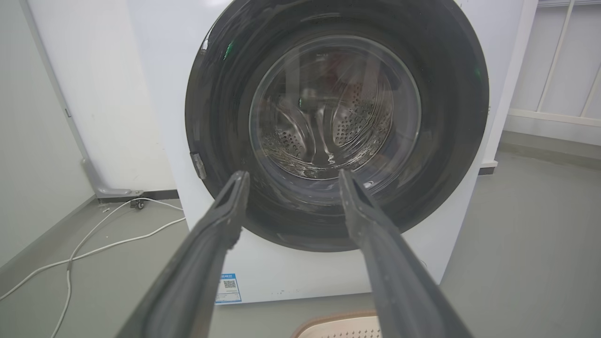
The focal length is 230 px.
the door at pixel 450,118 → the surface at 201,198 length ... 47.4 centimetres.
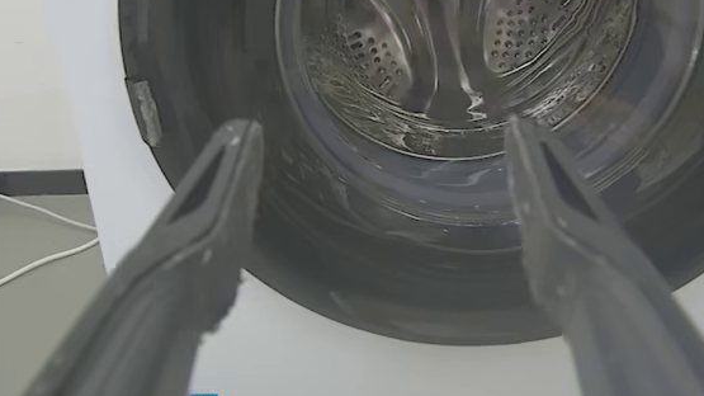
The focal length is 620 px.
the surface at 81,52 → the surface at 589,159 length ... 39.4 centimetres.
